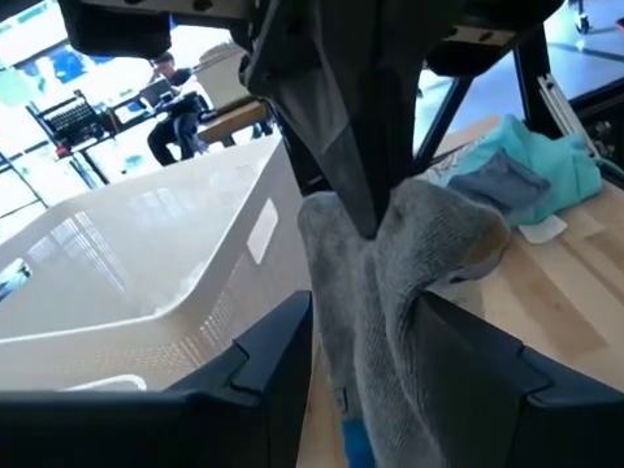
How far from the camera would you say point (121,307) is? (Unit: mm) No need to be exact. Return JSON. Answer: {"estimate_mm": 658}
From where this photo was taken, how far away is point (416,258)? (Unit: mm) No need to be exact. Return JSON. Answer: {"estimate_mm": 113}
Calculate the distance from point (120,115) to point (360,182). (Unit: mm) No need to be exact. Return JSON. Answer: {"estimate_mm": 3897}
